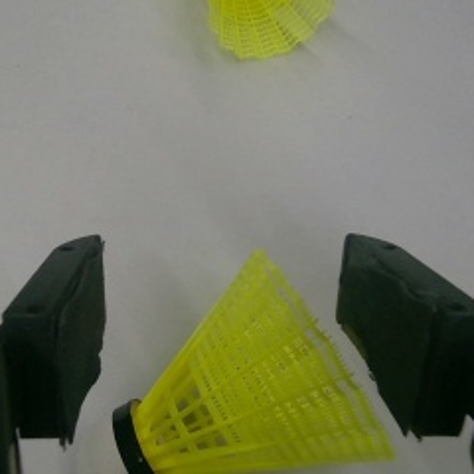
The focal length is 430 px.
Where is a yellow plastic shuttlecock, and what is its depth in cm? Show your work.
Location: (259, 26)
Edges: (212, 29), (315, 29)
Span in pixels = 315 − 212 = 103 px
Physical span ≈ 5.2 cm
Depth = focal length × physical span ÷ span in pixels = 430 × 5.2 ÷ 103 = 21.7 cm
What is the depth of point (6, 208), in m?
0.17
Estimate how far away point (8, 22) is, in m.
0.22
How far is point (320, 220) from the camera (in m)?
0.17
